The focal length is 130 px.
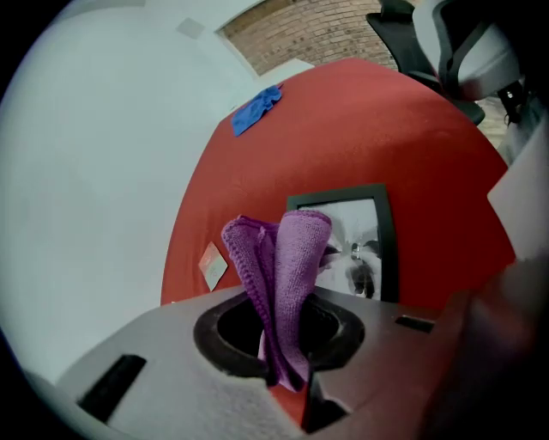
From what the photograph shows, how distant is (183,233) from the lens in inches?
13.07

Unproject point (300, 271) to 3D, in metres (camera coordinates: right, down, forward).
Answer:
(0.015, 0.033, 0.077)

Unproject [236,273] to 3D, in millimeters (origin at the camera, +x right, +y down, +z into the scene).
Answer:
(-61, 84, 185)

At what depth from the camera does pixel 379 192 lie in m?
0.112

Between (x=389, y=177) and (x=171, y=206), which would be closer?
(x=389, y=177)

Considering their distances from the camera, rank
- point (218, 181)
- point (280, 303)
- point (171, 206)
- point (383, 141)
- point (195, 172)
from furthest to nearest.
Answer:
point (195, 172)
point (171, 206)
point (218, 181)
point (383, 141)
point (280, 303)

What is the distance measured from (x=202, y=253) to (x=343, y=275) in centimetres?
25.8

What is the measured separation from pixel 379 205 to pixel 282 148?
0.662 ft

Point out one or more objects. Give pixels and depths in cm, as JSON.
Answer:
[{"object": "cloth", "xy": [292, 253], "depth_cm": 8.1}]

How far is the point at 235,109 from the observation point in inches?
24.20

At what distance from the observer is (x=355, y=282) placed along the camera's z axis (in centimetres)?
9.9

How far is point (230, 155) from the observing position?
1.149 feet

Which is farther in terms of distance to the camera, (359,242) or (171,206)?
(171,206)

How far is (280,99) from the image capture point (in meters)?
0.360

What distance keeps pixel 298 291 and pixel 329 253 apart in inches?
2.45

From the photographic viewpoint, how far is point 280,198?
19.3 cm

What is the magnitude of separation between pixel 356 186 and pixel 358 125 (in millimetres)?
133

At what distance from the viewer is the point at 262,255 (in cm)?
8.5
